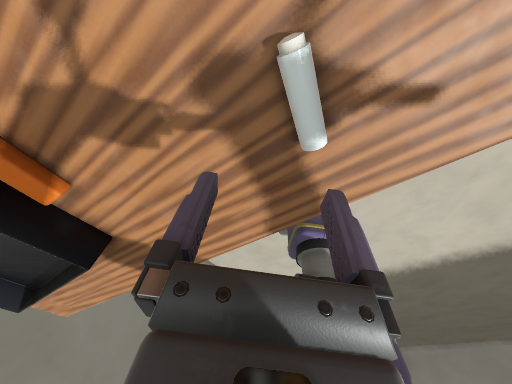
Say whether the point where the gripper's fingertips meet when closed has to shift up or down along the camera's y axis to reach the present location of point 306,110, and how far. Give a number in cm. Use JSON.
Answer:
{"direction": "up", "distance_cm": 7.3}

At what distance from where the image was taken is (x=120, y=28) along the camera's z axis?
17.6 centimetres

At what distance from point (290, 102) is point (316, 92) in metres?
0.024

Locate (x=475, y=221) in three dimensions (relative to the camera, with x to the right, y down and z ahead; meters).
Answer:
(1.574, 0.211, 1.436)

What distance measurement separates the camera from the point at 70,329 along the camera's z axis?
1135 millimetres

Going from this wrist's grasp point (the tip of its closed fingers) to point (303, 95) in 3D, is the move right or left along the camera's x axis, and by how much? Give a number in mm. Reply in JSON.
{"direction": "right", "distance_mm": 32}

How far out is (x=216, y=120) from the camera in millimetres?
224

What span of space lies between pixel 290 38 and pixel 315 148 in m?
0.097

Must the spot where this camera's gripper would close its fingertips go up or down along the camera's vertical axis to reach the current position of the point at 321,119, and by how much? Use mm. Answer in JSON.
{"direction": "up", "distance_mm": 69}

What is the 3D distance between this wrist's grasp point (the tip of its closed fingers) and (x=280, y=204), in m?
0.175

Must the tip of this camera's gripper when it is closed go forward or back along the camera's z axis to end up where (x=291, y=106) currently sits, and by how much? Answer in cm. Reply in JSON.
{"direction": "forward", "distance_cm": 5.9}

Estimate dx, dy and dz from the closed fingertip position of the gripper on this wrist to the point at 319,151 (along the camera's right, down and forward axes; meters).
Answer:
(0.066, -0.047, 0.109)

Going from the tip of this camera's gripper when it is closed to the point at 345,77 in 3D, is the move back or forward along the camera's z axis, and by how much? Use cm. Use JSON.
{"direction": "forward", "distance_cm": 5.7}

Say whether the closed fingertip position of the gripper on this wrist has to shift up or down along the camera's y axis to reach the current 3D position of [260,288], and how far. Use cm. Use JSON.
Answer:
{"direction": "down", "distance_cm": 3.2}

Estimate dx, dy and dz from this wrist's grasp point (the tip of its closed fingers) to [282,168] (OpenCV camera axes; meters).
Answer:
(0.025, -0.029, 0.129)

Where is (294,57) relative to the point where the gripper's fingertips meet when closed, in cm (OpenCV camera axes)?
(2.0, -10.4, 2.7)

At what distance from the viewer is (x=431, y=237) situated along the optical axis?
1587 mm

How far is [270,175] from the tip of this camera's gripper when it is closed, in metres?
0.140

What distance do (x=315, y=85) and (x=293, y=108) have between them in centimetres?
2.6

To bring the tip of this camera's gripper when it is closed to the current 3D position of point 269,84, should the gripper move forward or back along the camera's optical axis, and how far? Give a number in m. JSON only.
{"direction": "forward", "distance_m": 0.066}
